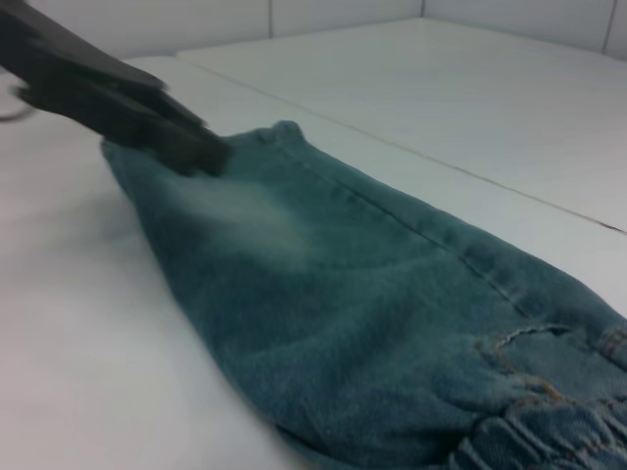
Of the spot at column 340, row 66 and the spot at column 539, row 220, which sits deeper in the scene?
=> the spot at column 340, row 66
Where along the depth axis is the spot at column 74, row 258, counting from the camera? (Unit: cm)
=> approx. 41.0 centimeters
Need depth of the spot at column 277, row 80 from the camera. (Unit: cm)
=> approx. 80.9 centimeters
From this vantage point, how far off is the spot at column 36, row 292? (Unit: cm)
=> approx. 37.6 centimeters
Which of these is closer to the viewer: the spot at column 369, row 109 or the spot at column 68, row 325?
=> the spot at column 68, row 325
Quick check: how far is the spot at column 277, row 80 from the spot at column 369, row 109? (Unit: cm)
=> approx. 16.3 centimeters
